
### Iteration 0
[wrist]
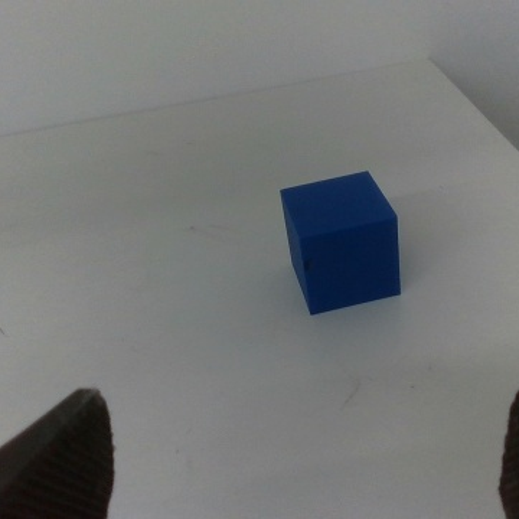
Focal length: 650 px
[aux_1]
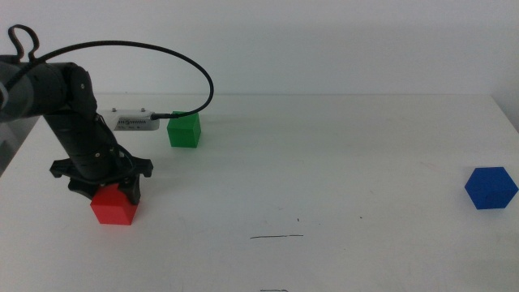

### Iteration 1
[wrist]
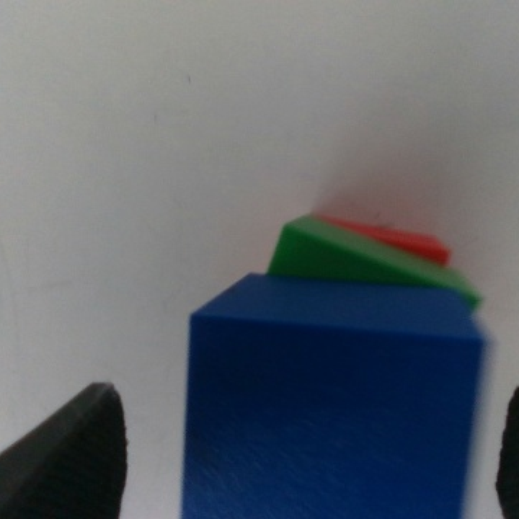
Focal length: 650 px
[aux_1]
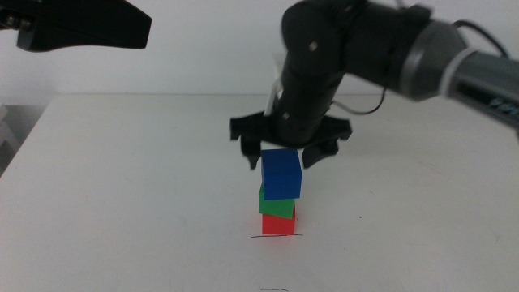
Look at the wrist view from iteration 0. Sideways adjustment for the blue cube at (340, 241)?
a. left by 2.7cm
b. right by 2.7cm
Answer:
b
